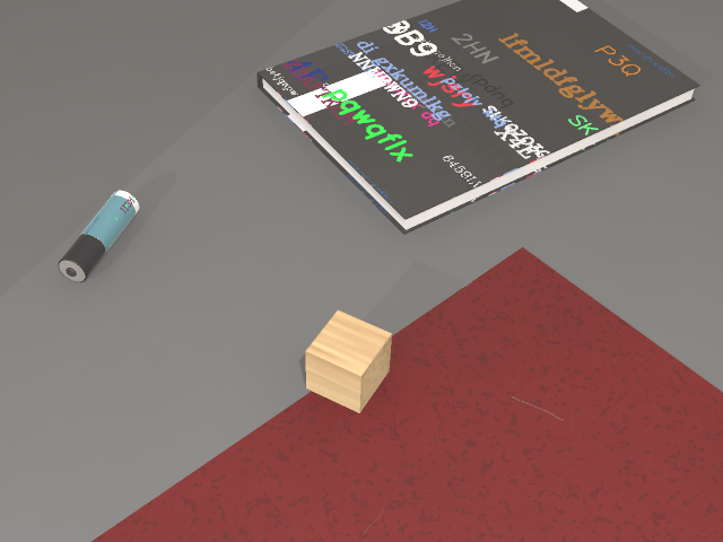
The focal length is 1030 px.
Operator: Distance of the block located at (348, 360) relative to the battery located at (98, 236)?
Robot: 14.1 centimetres
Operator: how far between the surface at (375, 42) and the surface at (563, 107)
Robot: 11.7 centimetres
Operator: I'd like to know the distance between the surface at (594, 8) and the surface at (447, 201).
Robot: 22.0 centimetres
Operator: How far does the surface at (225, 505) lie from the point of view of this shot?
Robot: 39.6 centimetres
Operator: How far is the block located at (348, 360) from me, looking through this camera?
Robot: 41.4 centimetres
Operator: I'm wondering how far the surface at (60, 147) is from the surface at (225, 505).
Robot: 23.5 centimetres
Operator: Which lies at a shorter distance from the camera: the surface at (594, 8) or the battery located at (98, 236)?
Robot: the battery located at (98, 236)
